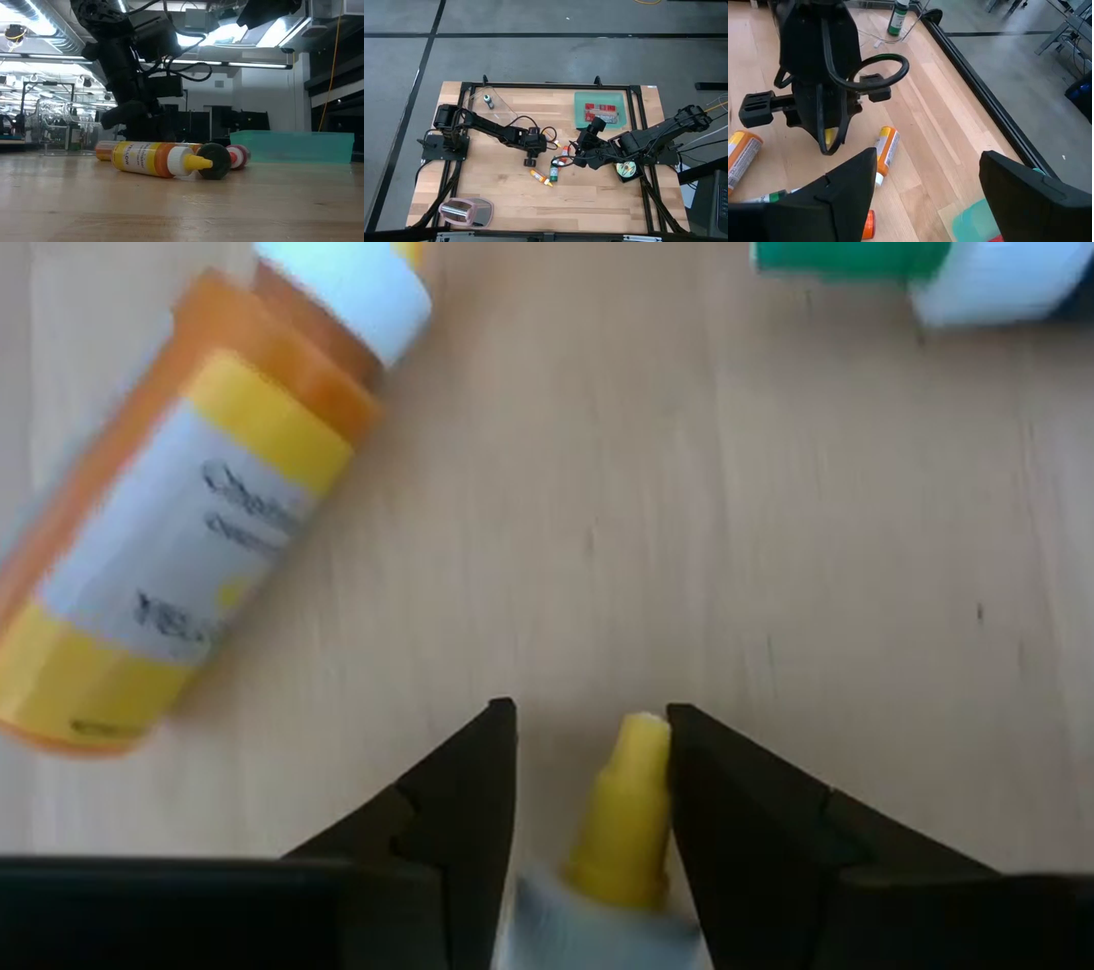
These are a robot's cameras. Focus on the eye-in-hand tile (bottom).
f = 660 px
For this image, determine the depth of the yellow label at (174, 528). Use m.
Looks like 0.097 meters.

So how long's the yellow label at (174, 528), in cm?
Probably 6.4 centimeters.

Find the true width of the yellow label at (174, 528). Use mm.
About 26 millimeters, judging by the image.

